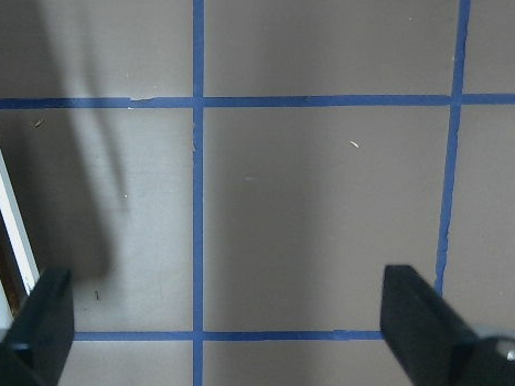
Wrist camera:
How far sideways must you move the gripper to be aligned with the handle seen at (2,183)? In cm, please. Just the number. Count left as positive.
13.7
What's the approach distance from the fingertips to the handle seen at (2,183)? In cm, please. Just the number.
17.5
